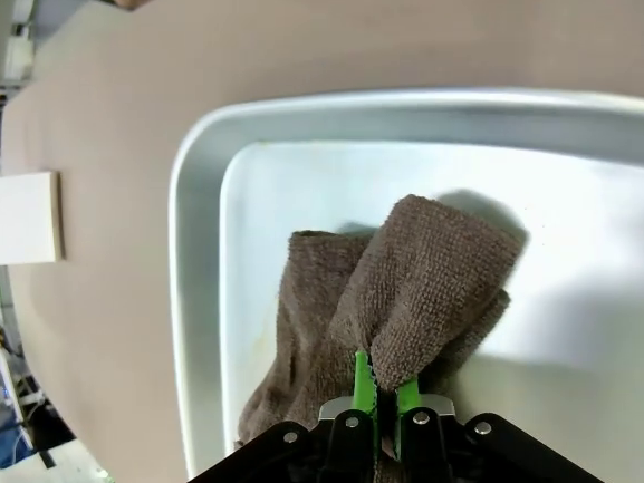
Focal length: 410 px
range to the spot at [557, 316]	127 mm
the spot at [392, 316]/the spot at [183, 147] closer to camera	the spot at [392, 316]
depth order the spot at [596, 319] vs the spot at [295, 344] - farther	the spot at [295, 344]
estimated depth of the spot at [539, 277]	130 mm
